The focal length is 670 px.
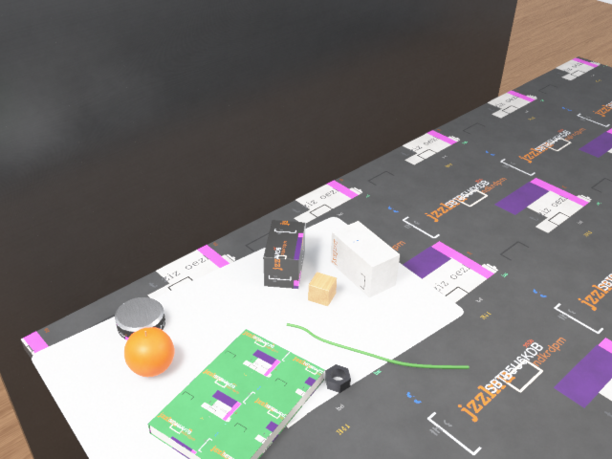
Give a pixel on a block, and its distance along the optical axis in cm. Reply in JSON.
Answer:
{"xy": [322, 289], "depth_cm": 121.4}

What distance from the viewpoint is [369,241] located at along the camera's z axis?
4.156ft

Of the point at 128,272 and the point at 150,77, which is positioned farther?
the point at 128,272

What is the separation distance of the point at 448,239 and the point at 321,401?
19.91 inches

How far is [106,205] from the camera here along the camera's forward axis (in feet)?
4.880

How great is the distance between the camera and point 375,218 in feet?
4.788

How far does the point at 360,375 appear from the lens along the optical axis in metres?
1.106

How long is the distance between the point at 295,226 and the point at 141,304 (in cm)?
33.2

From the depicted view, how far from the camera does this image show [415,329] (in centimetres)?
119.2

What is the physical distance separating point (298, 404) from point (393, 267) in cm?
33.8

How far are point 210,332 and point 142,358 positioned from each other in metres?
0.159

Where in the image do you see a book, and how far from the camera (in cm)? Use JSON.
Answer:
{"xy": [238, 402], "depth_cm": 102.8}

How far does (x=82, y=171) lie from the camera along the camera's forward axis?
1405 millimetres

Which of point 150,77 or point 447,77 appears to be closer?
point 150,77

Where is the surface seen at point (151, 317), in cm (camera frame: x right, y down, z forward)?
(-26.9, 15.4, 115.7)

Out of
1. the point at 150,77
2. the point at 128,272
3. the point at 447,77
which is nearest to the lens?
the point at 150,77

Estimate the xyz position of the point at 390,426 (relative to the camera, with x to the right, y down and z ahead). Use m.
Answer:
(0.130, 0.303, 1.027)

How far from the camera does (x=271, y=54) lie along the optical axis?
63.85 inches

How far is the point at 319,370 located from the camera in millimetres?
1081

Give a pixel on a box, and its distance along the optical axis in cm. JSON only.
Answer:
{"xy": [364, 258], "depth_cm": 122.6}
